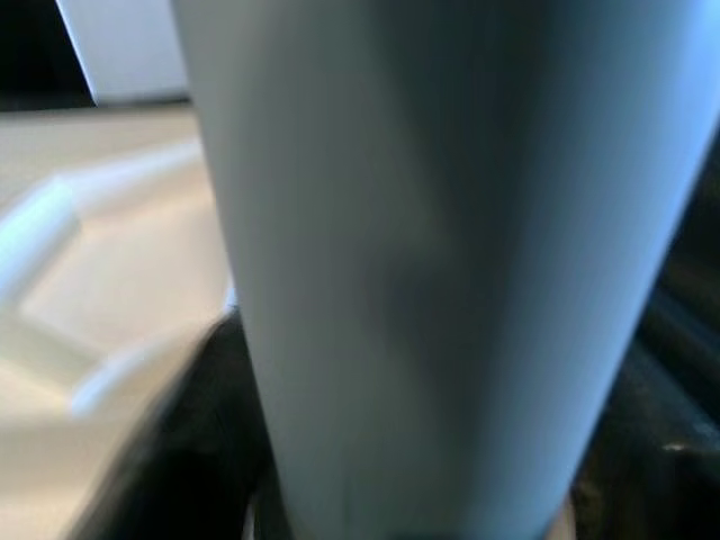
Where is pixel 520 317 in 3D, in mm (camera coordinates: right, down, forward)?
(18, 6, 50)

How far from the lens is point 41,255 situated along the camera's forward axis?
23.9 centimetres

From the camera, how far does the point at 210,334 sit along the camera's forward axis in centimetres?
7.1

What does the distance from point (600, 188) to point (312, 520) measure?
2.14 inches

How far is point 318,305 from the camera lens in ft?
0.175

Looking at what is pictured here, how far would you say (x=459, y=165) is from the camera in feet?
0.139

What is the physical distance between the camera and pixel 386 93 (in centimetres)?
4.1

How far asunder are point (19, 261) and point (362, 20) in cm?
25.7

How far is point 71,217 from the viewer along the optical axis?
0.269 m

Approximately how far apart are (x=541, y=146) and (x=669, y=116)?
0.013 metres

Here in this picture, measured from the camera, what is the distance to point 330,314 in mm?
53

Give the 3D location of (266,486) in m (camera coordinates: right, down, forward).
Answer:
(-0.013, 0.031, 0.062)

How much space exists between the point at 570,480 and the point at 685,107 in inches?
1.94

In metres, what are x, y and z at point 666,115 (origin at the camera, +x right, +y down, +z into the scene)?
(0.029, -0.014, 0.043)

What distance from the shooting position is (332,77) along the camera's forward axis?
0.041m

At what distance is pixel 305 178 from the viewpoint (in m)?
0.047
